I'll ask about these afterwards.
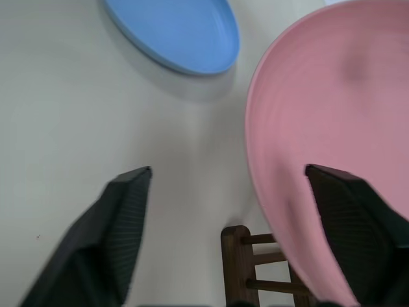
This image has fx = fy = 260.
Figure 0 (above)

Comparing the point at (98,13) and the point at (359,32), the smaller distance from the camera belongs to the point at (359,32).
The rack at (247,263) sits 0.229 meters from the camera.
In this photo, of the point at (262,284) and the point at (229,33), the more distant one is the point at (229,33).
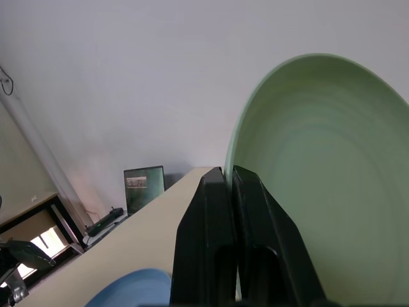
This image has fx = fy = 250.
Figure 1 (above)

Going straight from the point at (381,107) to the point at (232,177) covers 0.137 meters.
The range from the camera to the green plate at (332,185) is 0.153 meters.
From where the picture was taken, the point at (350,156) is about 0.164 meters away.
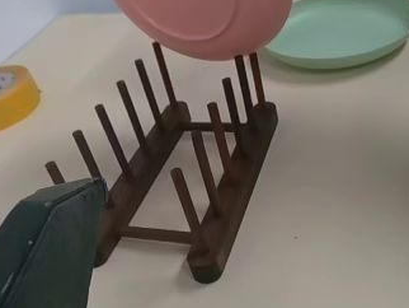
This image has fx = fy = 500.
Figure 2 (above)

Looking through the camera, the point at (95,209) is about 0.099 meters away.
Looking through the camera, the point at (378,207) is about 0.360 meters away.
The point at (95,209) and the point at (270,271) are 0.259 meters apart.
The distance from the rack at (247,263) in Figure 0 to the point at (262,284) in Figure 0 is 0.021 meters.
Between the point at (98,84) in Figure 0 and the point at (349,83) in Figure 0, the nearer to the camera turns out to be the point at (349,83) in Figure 0.
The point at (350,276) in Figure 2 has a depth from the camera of 0.321 meters.
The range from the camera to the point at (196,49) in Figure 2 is 0.408 meters.
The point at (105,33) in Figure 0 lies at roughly 0.225 meters from the camera.
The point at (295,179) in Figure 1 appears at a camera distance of 0.140 meters.
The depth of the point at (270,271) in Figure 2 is 0.340 meters.
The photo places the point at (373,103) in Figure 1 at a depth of 0.163 meters.
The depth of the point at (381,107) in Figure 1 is 0.164 meters.
